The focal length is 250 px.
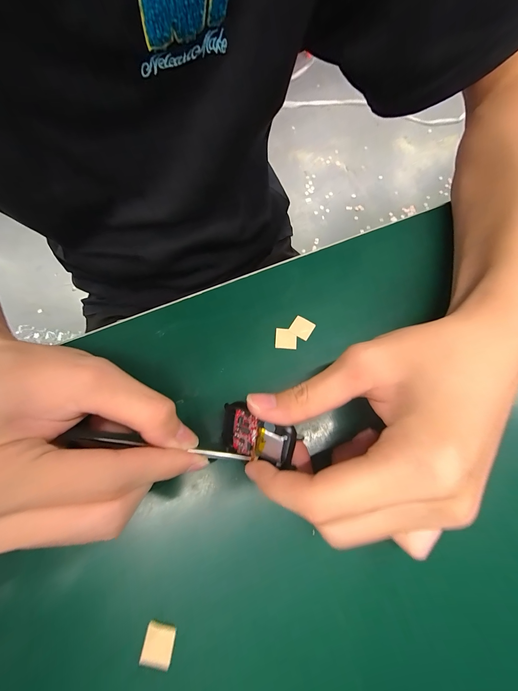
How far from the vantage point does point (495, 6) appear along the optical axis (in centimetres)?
15.8

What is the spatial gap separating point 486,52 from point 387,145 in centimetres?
149.0

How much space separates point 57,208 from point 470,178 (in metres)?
0.372

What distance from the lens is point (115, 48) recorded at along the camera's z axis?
0.602 ft

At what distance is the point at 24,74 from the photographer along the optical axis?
181 millimetres

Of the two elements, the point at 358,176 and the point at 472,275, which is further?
the point at 358,176

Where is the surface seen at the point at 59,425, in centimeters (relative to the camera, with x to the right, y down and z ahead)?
(-9.3, 3.7, 11.8)

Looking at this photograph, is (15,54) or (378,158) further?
(378,158)

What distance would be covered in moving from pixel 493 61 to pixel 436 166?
142.1cm

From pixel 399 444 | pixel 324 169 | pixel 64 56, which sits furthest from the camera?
pixel 324 169

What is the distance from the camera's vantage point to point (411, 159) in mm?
1259

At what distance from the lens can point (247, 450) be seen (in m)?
0.153

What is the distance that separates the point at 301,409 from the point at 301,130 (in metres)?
1.680

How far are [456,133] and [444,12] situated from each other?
1.648 metres

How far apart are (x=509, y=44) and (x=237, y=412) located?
1.000 feet

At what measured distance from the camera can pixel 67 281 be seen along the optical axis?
502mm

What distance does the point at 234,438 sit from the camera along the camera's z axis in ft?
0.511

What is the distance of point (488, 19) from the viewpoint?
16.1cm

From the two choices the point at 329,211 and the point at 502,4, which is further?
the point at 329,211

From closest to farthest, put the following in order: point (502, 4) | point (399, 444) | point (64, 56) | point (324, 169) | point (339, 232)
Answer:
point (399, 444)
point (502, 4)
point (64, 56)
point (339, 232)
point (324, 169)

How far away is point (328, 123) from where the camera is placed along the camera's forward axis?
4.516ft

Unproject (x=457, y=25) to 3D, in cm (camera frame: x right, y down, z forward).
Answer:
(12.9, -20.7, 16.5)

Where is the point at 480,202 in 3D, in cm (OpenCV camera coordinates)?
(15.1, -9.7, 17.3)
